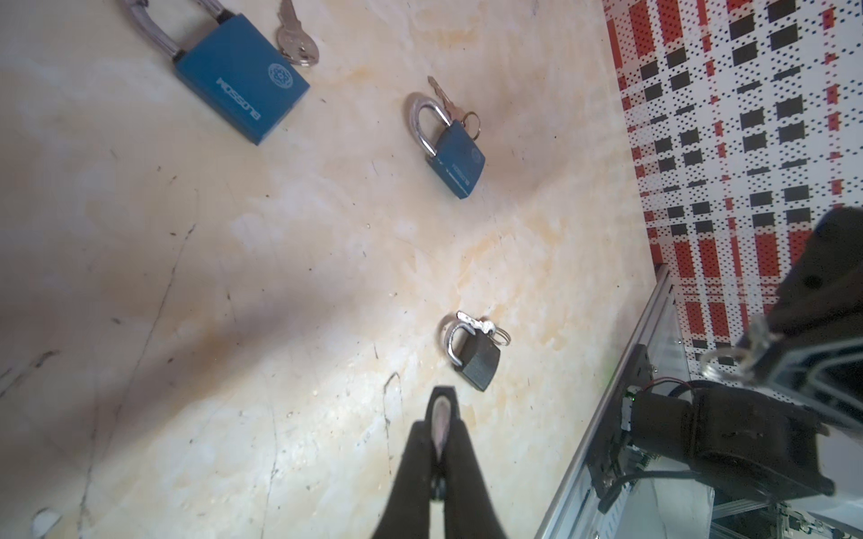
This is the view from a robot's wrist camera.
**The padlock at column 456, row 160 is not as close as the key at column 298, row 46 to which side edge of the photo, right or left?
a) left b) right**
a)

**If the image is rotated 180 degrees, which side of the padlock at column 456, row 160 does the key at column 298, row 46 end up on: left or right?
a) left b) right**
b)

